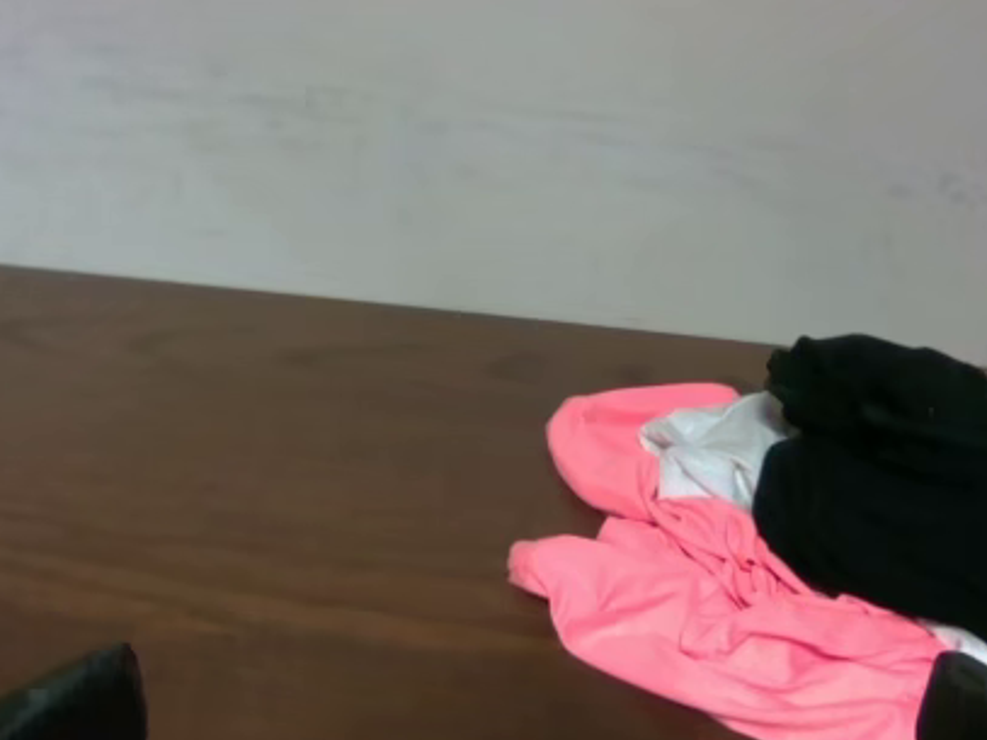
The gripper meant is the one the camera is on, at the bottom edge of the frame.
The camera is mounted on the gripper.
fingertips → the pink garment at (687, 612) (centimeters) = 24.2
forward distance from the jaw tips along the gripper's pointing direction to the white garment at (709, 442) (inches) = 11.8
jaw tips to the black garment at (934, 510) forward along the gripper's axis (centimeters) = 20.5
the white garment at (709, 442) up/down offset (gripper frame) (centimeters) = 10.9 down
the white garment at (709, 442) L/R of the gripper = right
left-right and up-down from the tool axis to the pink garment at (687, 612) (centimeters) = 6.3 right, then 13.5 down
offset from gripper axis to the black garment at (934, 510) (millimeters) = 163 right, then 94 down
